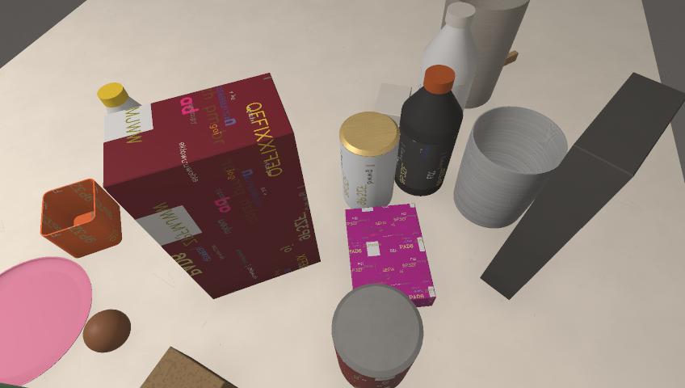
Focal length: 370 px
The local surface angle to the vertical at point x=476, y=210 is 3°.
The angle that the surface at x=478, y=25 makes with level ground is 89°.
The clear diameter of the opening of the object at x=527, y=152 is 94 millimetres.
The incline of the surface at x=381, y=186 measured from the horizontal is 90°.
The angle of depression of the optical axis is 56°.
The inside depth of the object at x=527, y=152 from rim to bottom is 110 millimetres.
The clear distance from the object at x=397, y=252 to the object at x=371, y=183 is 6 millimetres.
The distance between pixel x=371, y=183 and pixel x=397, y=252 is 83 millimetres.
